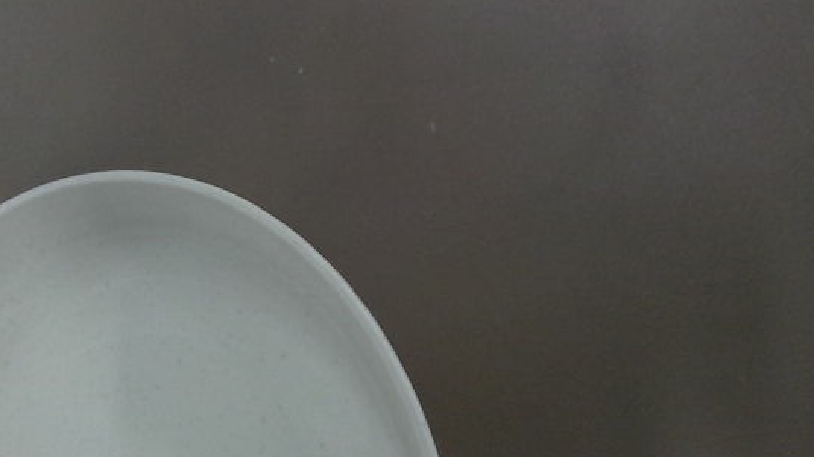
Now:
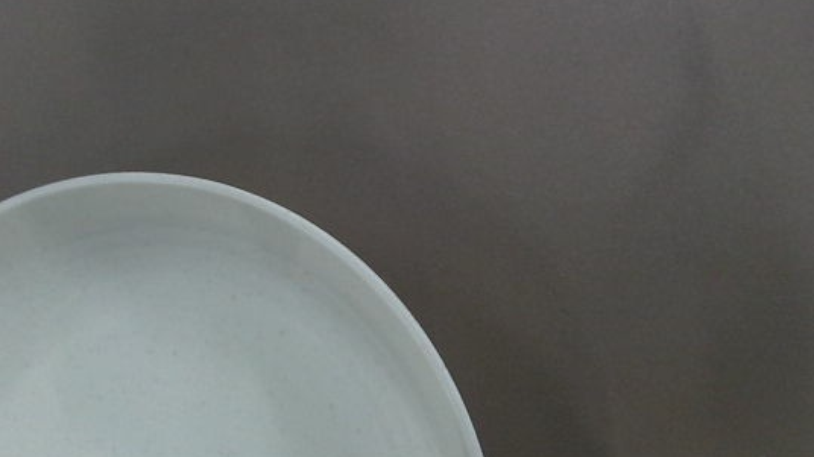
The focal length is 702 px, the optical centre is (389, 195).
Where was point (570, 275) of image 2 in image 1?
[455, 388]
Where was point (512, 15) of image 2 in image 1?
[413, 190]
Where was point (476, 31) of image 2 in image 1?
[387, 202]
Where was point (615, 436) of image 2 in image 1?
out of view
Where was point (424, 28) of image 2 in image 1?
[350, 199]
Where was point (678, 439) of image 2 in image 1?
out of view
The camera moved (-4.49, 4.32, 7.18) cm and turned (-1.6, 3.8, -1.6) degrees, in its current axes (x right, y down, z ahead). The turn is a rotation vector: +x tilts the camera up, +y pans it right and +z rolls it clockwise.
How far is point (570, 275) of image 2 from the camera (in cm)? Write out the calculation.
Match in image 1: (455, 388)
Lens distortion: small
Without the rotation = (455, 388) rotated by (1.6, -3.8, 1.6) degrees = (403, 367)
Parallax in x = 403 - 570 = -167 px
Pixels from centre = 403 - 389 = 14 px
Depth = (focal length * move right - pixels from centre * move ahead) / parallax = (702 * (-4.49) - 14 * 7.18) / (-167) = (-3151.98 - 100.52) / (-167) = -3252.5 / (-167) = 19.5 cm
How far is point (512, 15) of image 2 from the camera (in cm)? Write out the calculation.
Match in image 1: (413, 190)
Lens distortion: small
Without the rotation = (413, 190) rotated by (1.6, -3.8, 1.6) degrees = (367, 170)
Parallax in y = 170 - 15 = 155 px
Pixels from centre = 170 - 195 = -25 px
Depth = (focal length * move down - pixels from centre * move ahead) / parallax = (702 * 4.32 - (-25) * 7.18) / 155 = (3032.64 - (-179.5)) / 155 = 3212.14 / 155 = 20.7 cm
